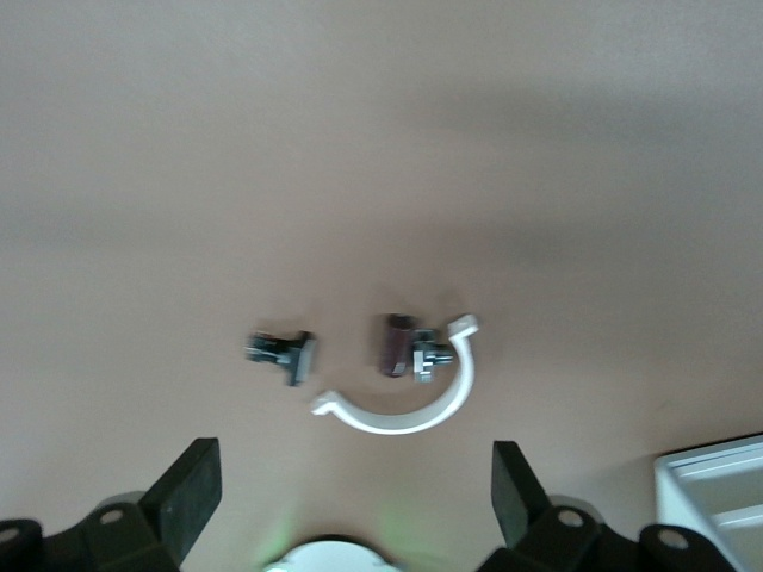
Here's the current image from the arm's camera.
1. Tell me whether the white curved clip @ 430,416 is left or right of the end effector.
My answer: right.
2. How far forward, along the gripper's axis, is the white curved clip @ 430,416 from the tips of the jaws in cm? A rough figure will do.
Still 35cm.
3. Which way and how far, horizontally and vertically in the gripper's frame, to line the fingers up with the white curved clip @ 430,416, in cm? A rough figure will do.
It's 6cm to the right and 11cm down.
